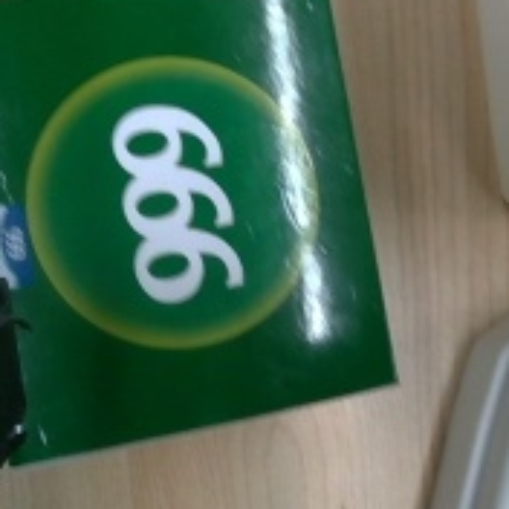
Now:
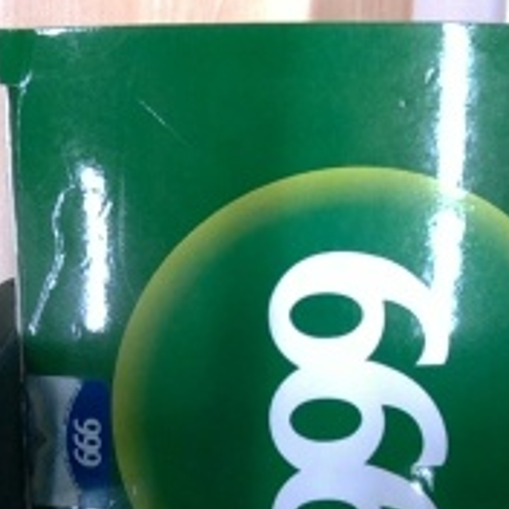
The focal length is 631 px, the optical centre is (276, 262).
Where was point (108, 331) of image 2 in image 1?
moved
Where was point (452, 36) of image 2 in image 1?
moved
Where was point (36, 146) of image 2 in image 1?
moved
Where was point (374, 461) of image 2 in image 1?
moved
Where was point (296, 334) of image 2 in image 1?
moved
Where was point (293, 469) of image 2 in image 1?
moved
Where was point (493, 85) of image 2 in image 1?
moved
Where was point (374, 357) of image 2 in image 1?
moved
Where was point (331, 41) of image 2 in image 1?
moved
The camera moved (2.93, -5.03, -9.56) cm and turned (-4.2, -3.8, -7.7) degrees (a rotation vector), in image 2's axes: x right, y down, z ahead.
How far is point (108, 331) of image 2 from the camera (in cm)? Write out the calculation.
Same point in image 1: it moved, so can't triangulate
Depth by eye ≈ 6.3 cm
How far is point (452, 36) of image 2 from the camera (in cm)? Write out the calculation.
Same point in image 1: it moved, so can't triangulate
Depth by eye ≈ 6.0 cm
